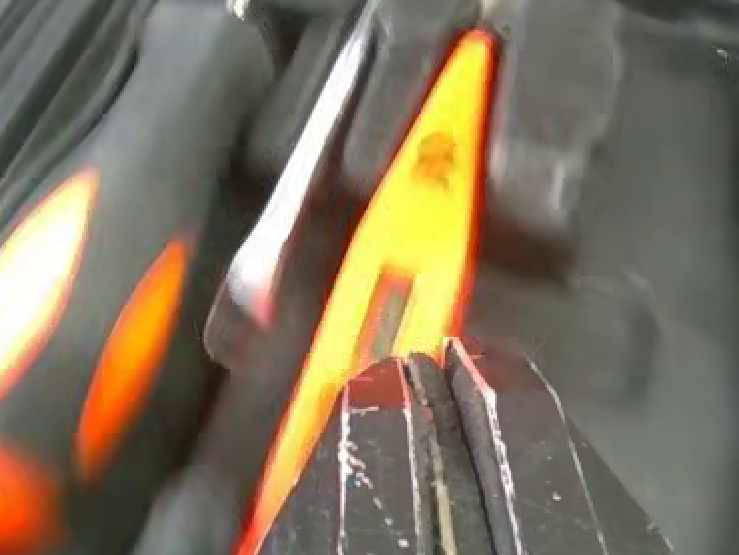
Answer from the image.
| the slim orange tester screwdriver at (398, 286) depth estimate | 111 mm |
| depth reading for the spot at pixel (712, 80) | 159 mm |
| depth at the spot at pixel (686, 370) | 125 mm |
| depth to the spot at pixel (338, 194) | 124 mm |
| estimated depth of the spot at pixel (500, 224) | 125 mm |
| the spot at pixel (268, 328) distance from viewpoint | 114 mm |
